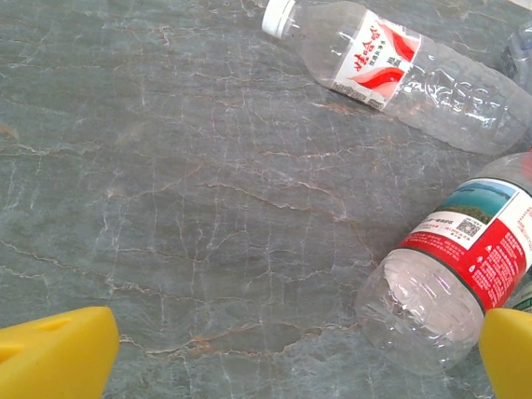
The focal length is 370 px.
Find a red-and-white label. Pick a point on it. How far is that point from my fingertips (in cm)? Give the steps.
Where the fingertips would meet: at (298, 326), depth ≈ 9.4 cm
Red-and-white label: at (382, 52), depth ≈ 27.0 cm
Ahead = object depth - fingertip depth = 27.0 - 9.4 = 17.6 cm
Right of the fingertips ≈ 6.5 cm
Down from the fingertips ≈ -13.7 cm
Distance = √(ahead² + right² + down²) = √(17.6² + 6.5² + (-13.7)²) = 23.2 cm
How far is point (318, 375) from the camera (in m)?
0.21
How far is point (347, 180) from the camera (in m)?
0.28
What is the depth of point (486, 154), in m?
0.33
